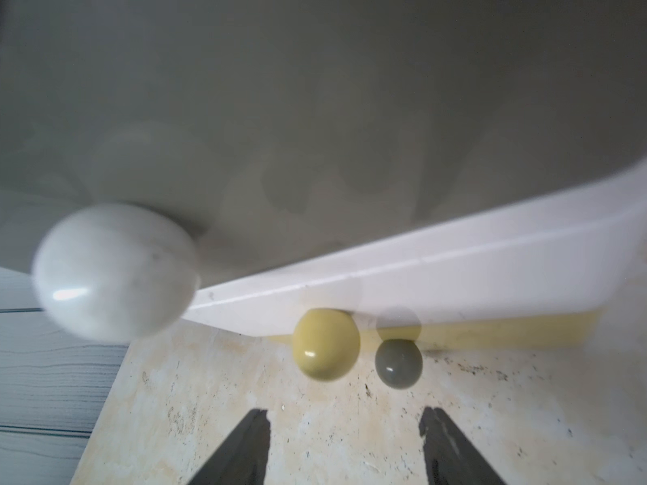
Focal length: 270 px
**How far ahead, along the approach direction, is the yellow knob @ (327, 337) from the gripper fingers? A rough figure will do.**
0.02 m

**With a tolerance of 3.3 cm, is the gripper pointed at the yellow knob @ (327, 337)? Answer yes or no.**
Yes

